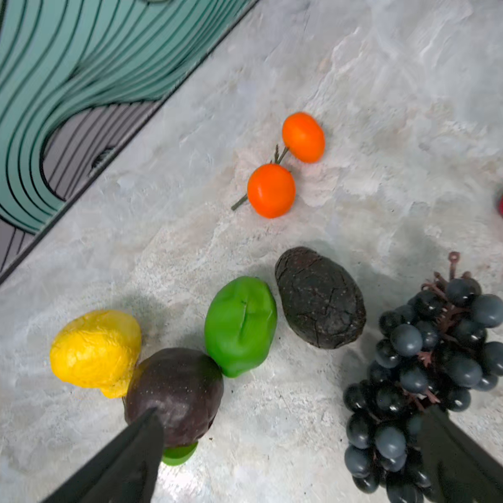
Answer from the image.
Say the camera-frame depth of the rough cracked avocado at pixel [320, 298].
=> About 18.6 centimetres.
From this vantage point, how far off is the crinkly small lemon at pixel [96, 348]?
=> About 18.3 centimetres.
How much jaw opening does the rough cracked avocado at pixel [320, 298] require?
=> About 5.5 centimetres.
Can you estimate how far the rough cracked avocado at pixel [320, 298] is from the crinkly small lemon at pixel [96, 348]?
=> About 14.9 centimetres.
